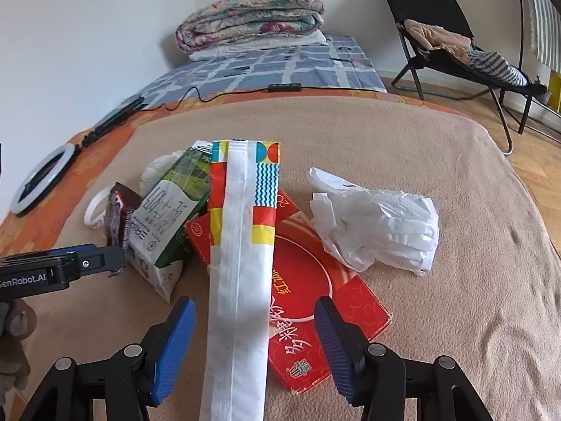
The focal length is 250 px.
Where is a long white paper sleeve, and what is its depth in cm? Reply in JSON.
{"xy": [242, 275], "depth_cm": 13.3}
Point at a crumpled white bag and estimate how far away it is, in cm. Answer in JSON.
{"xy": [378, 221], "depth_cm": 12.1}
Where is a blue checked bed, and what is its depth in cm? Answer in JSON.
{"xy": [268, 67], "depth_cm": 68.2}
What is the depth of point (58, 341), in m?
0.182
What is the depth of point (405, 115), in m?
0.302
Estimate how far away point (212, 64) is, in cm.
89.0
